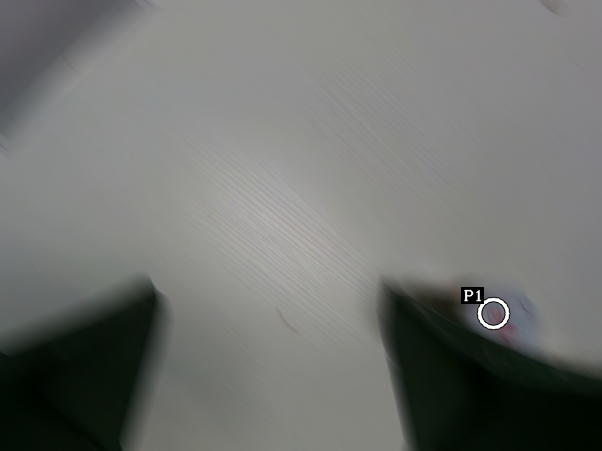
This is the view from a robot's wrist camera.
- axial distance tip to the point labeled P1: 6 cm
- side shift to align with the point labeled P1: 15 cm right
